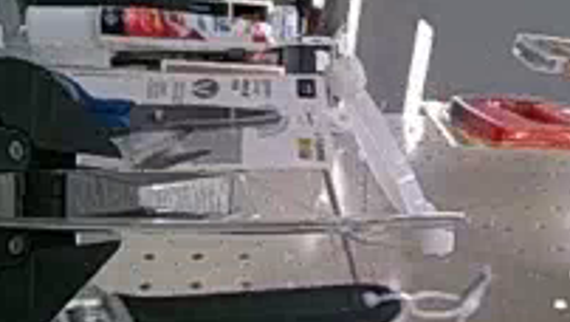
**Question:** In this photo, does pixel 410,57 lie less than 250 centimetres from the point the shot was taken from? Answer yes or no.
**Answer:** no

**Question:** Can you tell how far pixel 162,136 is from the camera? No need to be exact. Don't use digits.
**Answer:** thirty-seven centimetres

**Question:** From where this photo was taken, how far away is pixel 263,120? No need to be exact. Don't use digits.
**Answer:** thirty-eight centimetres

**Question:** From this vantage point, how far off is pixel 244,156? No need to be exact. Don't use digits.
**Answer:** thirty-six centimetres

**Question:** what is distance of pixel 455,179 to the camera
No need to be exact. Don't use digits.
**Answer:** fifty-one centimetres

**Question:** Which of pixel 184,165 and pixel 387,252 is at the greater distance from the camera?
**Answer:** pixel 387,252

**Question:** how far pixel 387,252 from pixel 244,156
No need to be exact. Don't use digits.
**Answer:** thirteen centimetres

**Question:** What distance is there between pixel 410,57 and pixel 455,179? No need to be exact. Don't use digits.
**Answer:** four hundred eleven centimetres

